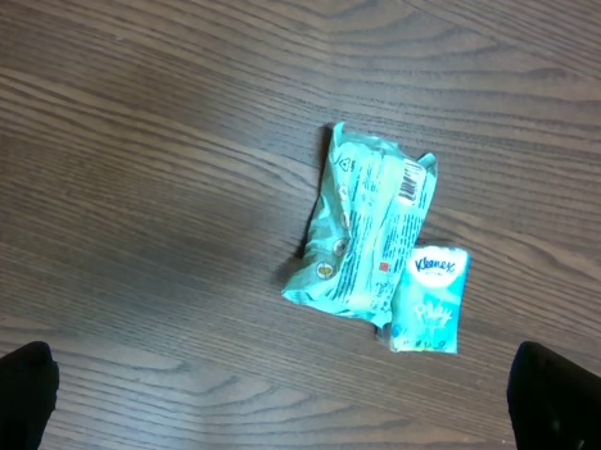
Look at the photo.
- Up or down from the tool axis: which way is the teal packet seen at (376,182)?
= down
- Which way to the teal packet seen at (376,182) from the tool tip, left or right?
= right
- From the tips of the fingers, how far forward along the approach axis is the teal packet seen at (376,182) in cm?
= 18.2
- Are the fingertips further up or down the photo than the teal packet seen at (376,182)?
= down
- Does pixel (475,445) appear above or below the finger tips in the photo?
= below
